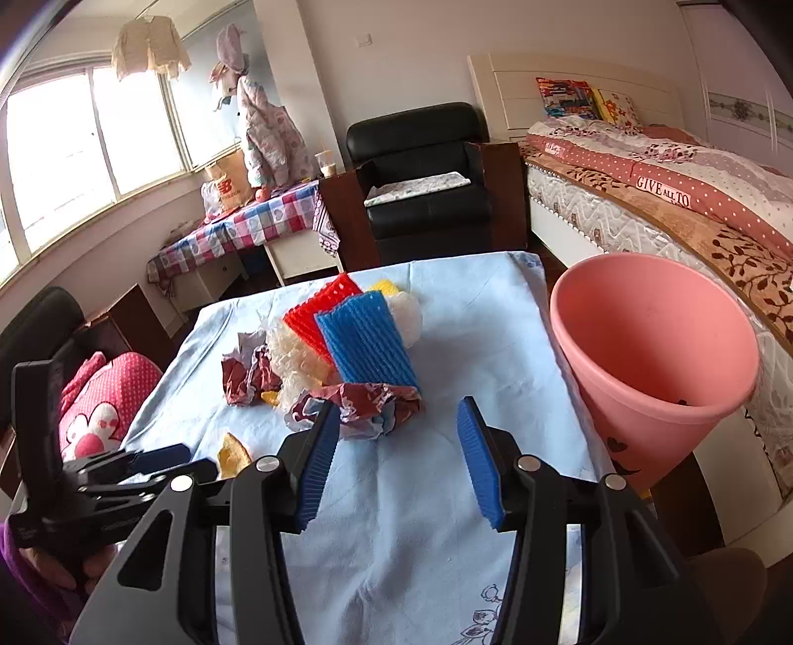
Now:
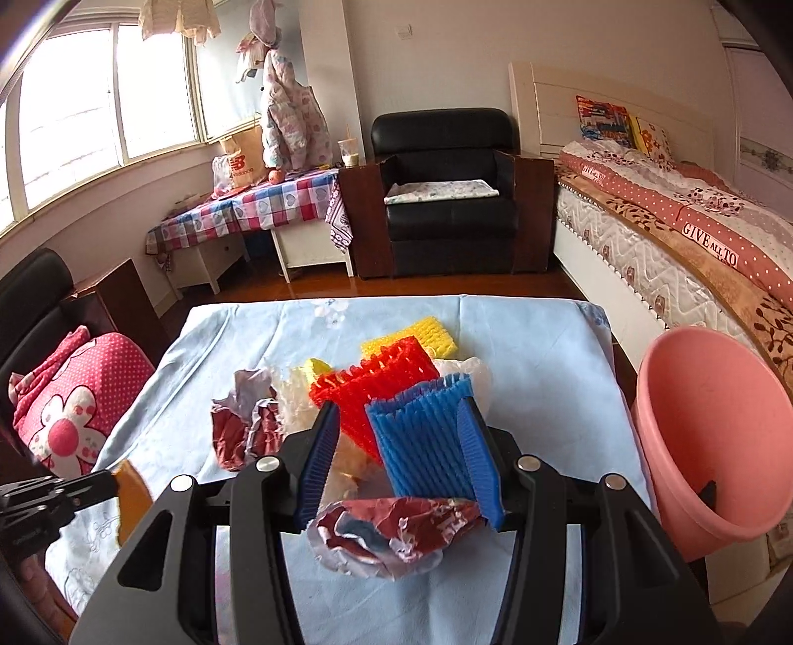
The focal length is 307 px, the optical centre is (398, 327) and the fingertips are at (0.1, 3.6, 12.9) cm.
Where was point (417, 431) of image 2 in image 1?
[349, 328]
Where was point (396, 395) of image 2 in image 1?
[334, 307]
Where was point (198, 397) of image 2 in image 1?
[210, 369]
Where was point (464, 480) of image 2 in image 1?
[394, 372]
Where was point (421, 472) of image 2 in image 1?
[358, 362]
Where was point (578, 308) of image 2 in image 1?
[508, 256]
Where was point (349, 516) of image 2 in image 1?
[313, 401]
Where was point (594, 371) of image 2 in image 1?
[518, 299]
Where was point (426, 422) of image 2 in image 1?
[354, 322]
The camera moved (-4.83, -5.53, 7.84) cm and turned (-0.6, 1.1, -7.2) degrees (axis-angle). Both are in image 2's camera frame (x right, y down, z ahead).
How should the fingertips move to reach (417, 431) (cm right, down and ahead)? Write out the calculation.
In image 1: (349, 328)
Lens distortion: small
With the camera's turn undone = (349, 328) rotated by (0.6, -1.1, 7.2) degrees = (343, 318)
Shift in y = 318 - 431 = -113 px
Pixels from centre = 318 - 327 = -9 px
Depth = (focal length * move down - pixels from centre * move ahead) / shift = (307 * (-5.53) - (-9) * 7.84) / (-113) = (-1697.71 - (-70.56)) / (-113) = -1627.15 / (-113) = 14.4 cm
Right of the camera: about 0.9 cm
Down from the camera: about 5.1 cm
From the fingertips = (right, down, depth) - fingertips = (0.9, 5.1, 14.4) - (0.1, 3.6, 12.9) = (0.8, 1.5, 1.5) cm
Between the fingers? maybe
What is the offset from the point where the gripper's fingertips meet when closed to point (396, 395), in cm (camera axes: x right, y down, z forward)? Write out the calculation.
In image 1: (334, 307)
Lens distortion: small
With the camera's turn undone = (334, 307) rotated by (0.6, -1.1, 7.2) degrees = (331, 295)
Shift in y = 295 - 395 = -100 px
Pixels from centre = 295 - 327 = -32 px
Depth = (focal length * move down - pixels from centre * move ahead) / shift = (307 * (-5.53) - (-32) * 7.84) / (-100) = (-1697.71 - (-250.88)) / (-100) = -1446.83 / (-100) = 14.5 cm
Right of the camera = (x - centre x) * depth / focal length = (396 - 398) * 14.5 / 307 = -0.1 cm
Down from the camera = (y - centre y) * depth / focal length = (395 - 327) * 14.5 / 307 = 3.2 cm
From the fingertips = (right, down, depth) - fingertips = (-0.1, 3.2, 14.5) - (0.1, 3.6, 12.9) = (-0.2, -0.4, 1.6) cm
Between the fingers? no
